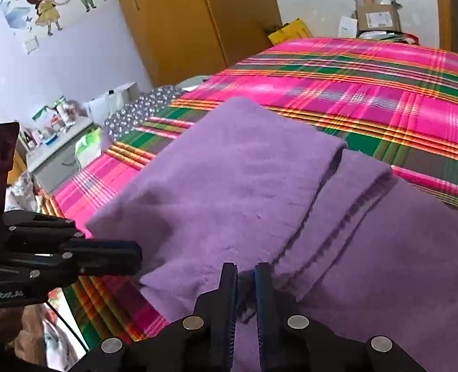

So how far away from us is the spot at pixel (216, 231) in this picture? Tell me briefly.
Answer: I'd say 17.6 cm.
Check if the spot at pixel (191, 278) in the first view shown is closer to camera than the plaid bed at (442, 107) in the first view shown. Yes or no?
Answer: yes
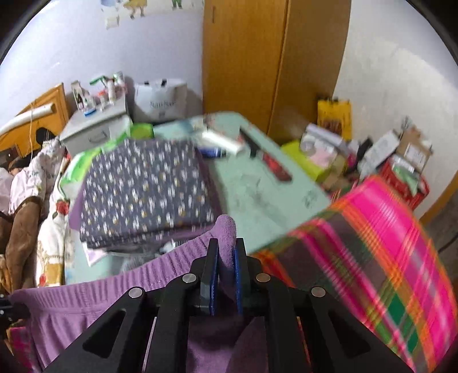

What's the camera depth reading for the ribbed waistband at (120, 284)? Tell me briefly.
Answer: Roughly 14.9 cm from the viewpoint.
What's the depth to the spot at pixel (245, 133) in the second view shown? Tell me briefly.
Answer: Somewhere near 51.4 cm.
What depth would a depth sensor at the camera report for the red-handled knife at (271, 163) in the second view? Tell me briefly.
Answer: Roughly 40.9 cm.
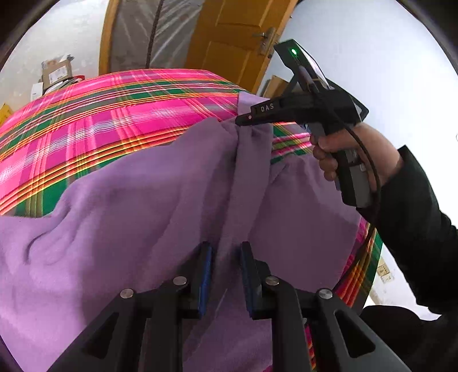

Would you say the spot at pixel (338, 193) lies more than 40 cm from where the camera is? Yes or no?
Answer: no
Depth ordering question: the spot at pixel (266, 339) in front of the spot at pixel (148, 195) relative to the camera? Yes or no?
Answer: yes
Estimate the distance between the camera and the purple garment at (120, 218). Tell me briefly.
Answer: About 11.8 cm.
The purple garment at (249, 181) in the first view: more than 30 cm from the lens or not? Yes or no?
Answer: no
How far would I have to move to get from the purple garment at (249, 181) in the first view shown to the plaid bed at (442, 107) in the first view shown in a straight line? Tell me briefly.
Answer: Just about 26.6 cm.
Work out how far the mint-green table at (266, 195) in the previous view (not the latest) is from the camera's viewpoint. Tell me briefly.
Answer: Roughly 36.2 cm.
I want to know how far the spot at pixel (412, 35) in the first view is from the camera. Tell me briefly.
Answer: I'd say 92.8 cm.
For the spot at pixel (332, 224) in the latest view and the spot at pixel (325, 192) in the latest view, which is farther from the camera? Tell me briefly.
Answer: It's the spot at pixel (325, 192) in the latest view.
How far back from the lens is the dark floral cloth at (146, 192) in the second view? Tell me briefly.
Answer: About 26.2 cm.
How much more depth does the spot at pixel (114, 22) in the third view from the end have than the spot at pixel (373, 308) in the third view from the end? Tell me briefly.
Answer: Around 135.0 cm, I think.
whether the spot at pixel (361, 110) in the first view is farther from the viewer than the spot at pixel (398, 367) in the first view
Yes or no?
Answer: yes
